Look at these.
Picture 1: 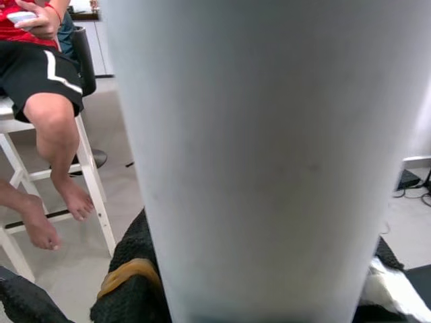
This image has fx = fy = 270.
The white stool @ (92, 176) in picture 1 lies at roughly ninety-four centimetres from the camera.
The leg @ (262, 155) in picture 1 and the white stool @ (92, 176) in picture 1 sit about one hundred centimetres from each other.
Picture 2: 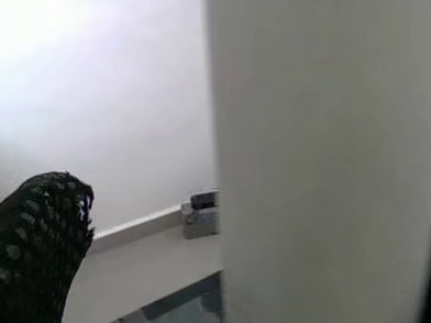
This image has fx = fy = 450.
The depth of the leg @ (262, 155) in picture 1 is five centimetres.
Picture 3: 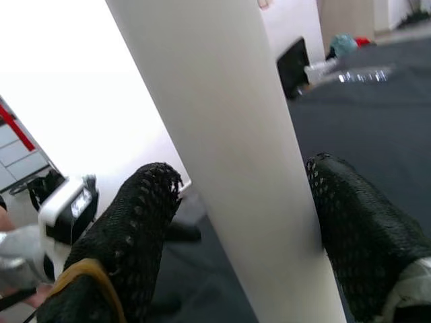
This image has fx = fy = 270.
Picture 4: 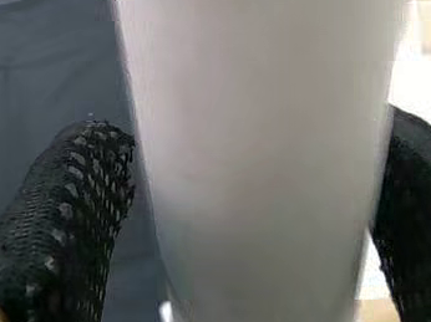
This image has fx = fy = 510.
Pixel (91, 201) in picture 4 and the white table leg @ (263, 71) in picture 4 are four centimetres apart.
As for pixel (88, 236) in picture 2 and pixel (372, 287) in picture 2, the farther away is pixel (88, 236) in picture 2.
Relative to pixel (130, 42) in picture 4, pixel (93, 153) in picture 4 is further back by two centimetres.
